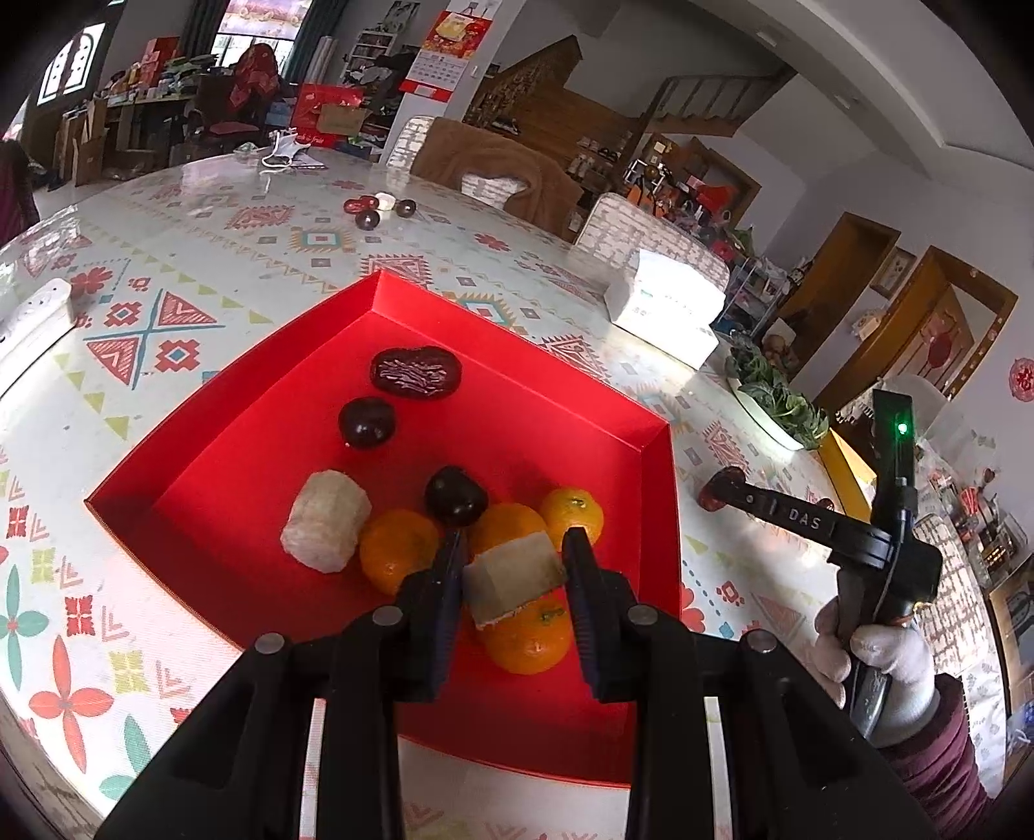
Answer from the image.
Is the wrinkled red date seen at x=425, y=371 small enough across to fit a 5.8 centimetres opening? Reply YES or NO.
YES.
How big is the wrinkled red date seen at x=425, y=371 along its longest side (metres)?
0.051 metres.
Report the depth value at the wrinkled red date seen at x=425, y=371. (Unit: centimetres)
21.1 centimetres.
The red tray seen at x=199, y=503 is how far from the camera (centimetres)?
12.7 centimetres.
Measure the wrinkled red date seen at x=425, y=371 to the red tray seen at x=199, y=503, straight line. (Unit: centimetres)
13.5 centimetres.
